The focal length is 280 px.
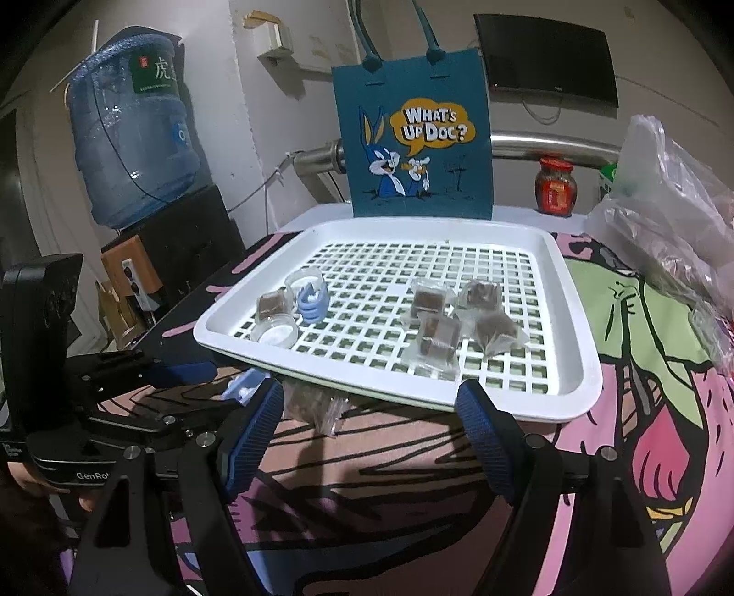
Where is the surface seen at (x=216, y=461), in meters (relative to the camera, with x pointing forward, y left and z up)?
(0.066, 0.045, -0.046)

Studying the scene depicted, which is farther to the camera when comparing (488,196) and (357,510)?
(488,196)

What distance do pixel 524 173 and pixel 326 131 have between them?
109.8cm

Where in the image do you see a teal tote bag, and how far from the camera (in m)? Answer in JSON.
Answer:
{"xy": [415, 147], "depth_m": 0.420}

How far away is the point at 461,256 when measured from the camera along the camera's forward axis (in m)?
0.30

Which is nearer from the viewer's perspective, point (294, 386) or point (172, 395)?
point (294, 386)

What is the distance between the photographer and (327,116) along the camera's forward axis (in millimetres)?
674

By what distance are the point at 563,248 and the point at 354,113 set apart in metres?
0.40

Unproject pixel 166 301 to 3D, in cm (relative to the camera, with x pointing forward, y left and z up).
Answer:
(41.7, 36.7, 1.0)

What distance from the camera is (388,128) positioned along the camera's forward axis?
415 mm

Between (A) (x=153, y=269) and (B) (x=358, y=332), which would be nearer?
(B) (x=358, y=332)

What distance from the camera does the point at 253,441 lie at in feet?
0.27

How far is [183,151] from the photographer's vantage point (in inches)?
15.17

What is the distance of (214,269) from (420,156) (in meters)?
0.45

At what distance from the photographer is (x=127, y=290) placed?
399 mm

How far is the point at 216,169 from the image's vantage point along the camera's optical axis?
0.52 m

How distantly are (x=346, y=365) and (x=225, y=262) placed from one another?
502 mm

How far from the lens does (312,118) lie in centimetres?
61.2
